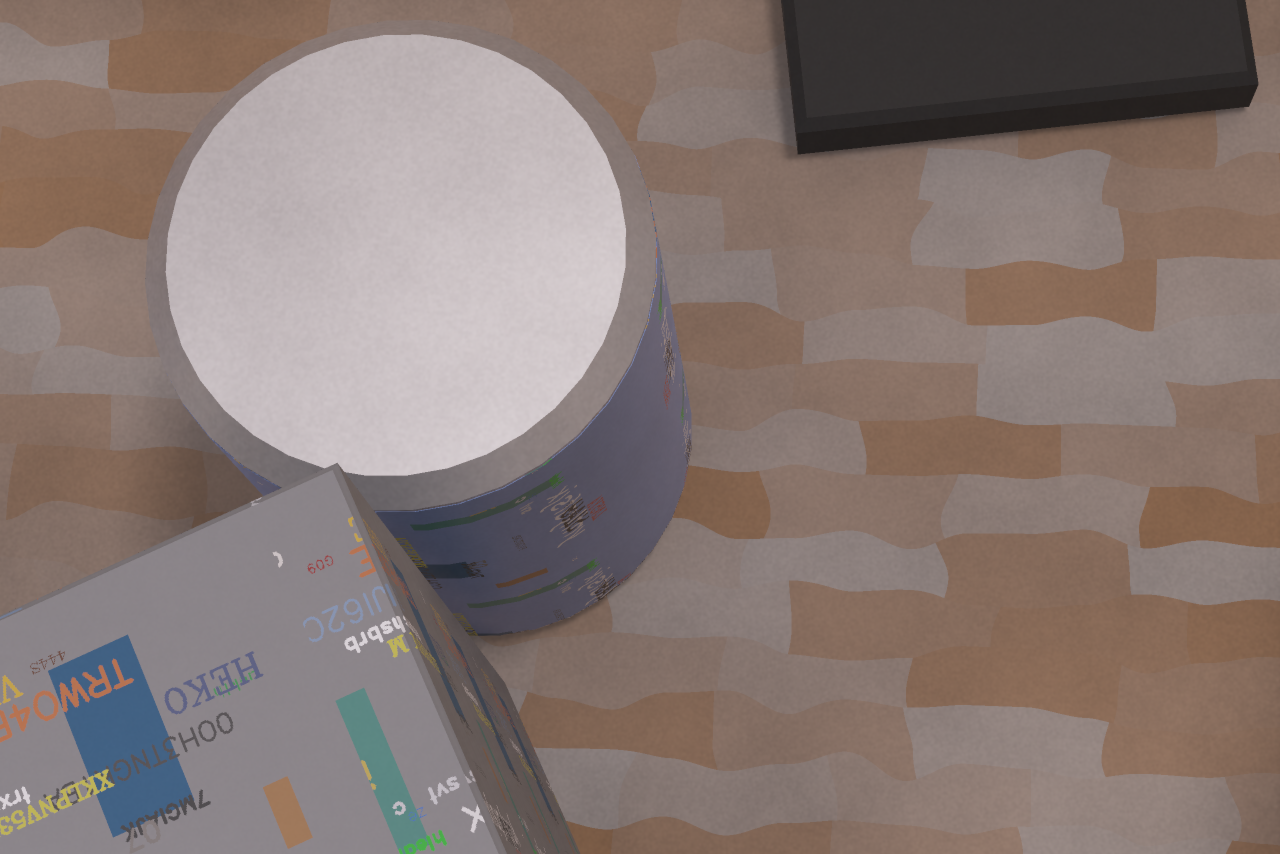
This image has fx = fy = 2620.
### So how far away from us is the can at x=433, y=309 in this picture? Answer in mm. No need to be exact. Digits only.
370

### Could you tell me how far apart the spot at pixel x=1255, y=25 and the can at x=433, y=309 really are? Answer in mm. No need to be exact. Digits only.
195

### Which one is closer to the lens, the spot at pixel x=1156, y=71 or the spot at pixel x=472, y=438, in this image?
spot at pixel x=472, y=438

